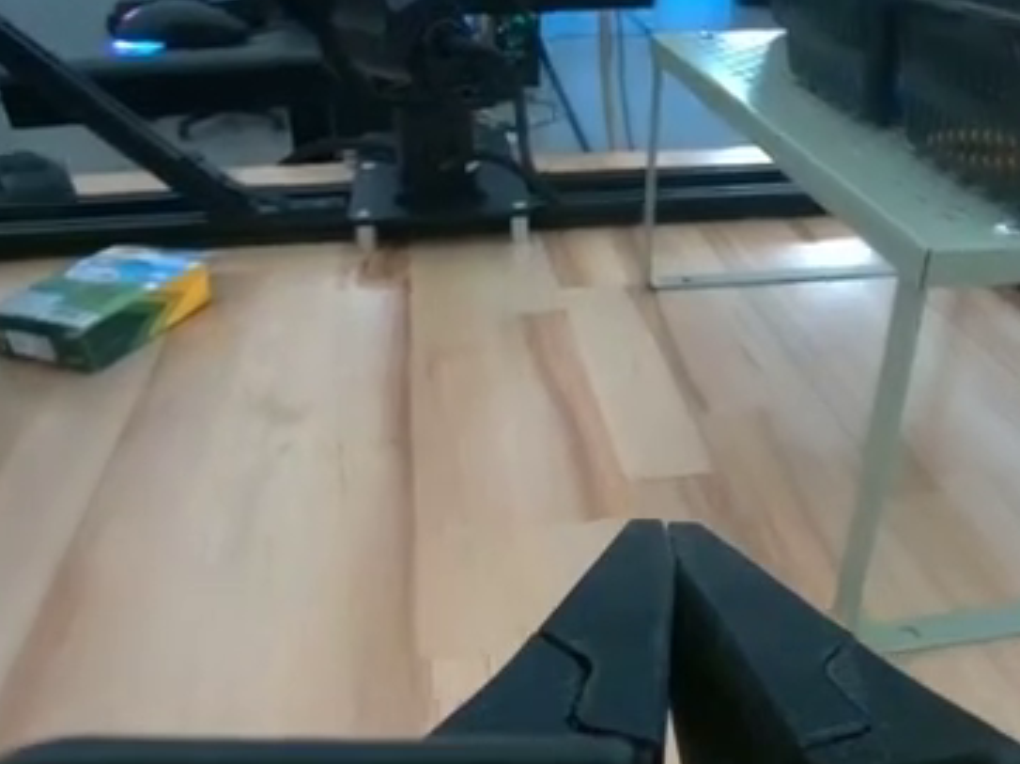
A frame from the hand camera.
depth of the box at pixel [71, 322]
[centimeters] Tell me briefly.
=> The depth of the box at pixel [71, 322] is 47.5 cm.
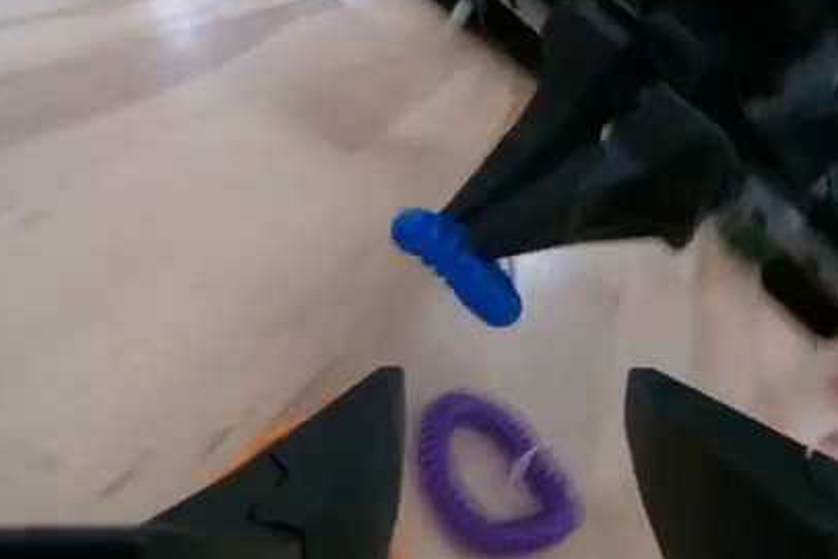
depth of the purple coil at pixel [517, 537]
[centimeters] Tell me briefly.
=> The depth of the purple coil at pixel [517, 537] is 18.2 cm.
